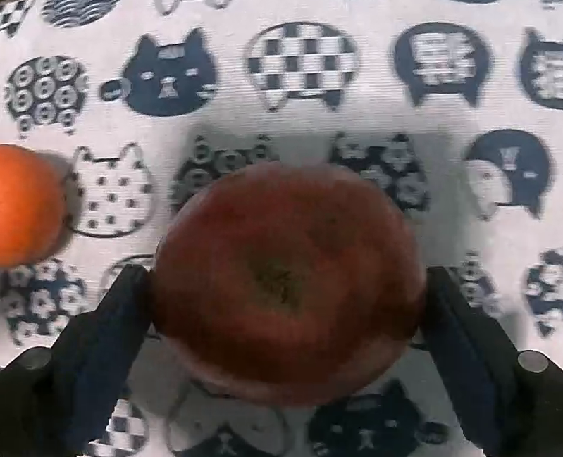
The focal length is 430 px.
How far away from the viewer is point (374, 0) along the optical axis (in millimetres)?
147

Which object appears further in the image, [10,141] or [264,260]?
[10,141]

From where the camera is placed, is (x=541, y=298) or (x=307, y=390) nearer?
(x=307, y=390)

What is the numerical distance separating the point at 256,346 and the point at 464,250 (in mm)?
93

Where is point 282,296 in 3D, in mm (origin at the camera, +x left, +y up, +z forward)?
(0, -14, 88)

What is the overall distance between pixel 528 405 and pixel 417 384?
0.081 m

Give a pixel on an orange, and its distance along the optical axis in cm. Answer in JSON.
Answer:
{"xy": [5, 202], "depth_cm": 12.1}

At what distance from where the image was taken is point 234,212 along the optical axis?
96 mm

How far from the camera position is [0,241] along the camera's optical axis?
12.4 centimetres

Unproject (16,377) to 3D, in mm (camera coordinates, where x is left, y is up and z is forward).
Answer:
(50, -31, 69)

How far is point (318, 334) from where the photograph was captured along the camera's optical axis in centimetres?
8.9

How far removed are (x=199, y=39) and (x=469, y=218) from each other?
122mm

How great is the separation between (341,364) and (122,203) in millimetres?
104

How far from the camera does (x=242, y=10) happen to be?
150mm

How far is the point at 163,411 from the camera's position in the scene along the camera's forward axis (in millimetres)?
144

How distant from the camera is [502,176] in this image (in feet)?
0.485

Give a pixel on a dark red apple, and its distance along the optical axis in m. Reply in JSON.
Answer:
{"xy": [287, 280], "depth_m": 0.088}

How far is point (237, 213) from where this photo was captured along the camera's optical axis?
0.313 feet
